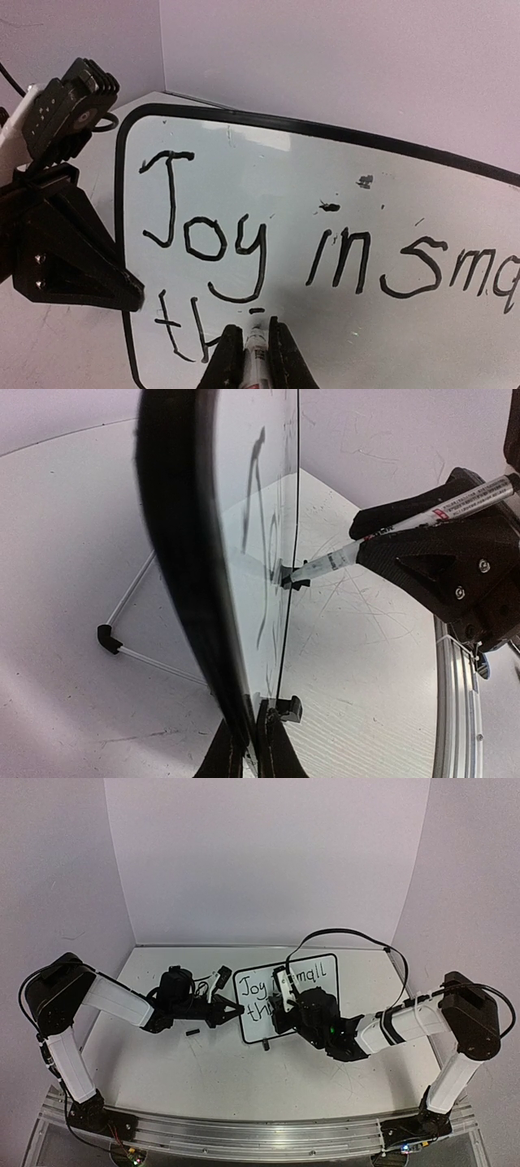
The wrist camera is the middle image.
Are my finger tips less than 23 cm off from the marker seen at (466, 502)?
yes
